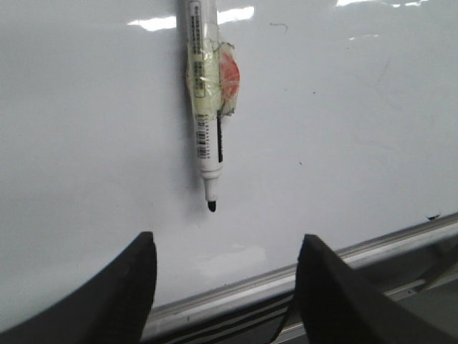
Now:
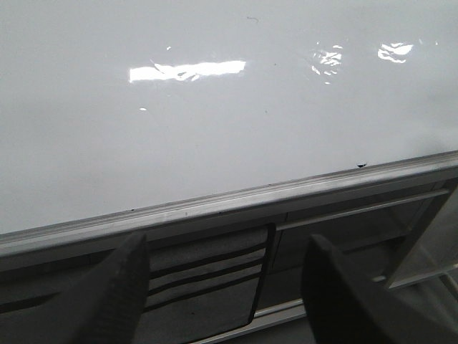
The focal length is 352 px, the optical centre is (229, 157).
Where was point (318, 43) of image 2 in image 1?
[379, 54]
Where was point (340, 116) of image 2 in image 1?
[409, 156]
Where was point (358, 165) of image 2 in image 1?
[428, 218]
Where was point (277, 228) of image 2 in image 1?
hidden
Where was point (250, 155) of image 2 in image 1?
[277, 227]
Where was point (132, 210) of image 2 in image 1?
hidden
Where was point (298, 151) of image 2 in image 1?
[346, 211]
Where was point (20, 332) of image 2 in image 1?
on the gripper
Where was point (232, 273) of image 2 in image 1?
[252, 325]
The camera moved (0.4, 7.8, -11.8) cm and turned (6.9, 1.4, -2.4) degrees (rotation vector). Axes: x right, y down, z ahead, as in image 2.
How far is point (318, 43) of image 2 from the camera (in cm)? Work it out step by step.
Match in image 1: (379, 54)
Lens distortion: small
Without the rotation = (379, 54) rotated by (-6.9, -1.4, 2.4) degrees = (368, 105)
Shift in y = 105 − 43 = 62 px
Pixels from centre = 105 − 157 = -52 px
Depth = (focal length × move down − pixels from centre × move ahead) ÷ shift = (352 × 7.8 − (-52) × (-11.8)) ÷ 62 = (2745.6 − 613.6) ÷ 62 = 2132 ÷ 62 = 34.4 cm
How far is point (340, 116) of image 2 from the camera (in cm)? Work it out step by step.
Match in image 1: (409, 156)
Lens distortion: small
Without the rotation = (409, 156) rotated by (-6.9, -1.4, 2.4) degrees = (399, 206)
Shift in y = 206 − 116 = 90 px
Pixels from centre = 206 − 157 = 49 px
Depth = (focal length × move down − pixels from centre × move ahead) ÷ shift = (352 × 7.8 − 49 × (-11.8)) ÷ 90 = (2745.6 − (-578.2)) ÷ 90 = 3323.8 ÷ 90 = 36.9 cm
